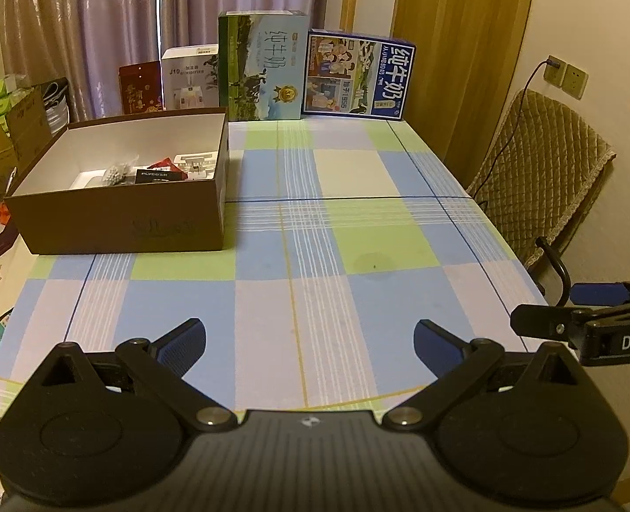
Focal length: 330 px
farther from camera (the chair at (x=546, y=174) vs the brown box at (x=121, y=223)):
The chair
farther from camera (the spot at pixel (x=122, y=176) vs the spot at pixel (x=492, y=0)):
The spot at pixel (x=492, y=0)
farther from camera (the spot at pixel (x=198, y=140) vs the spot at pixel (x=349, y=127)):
The spot at pixel (x=349, y=127)
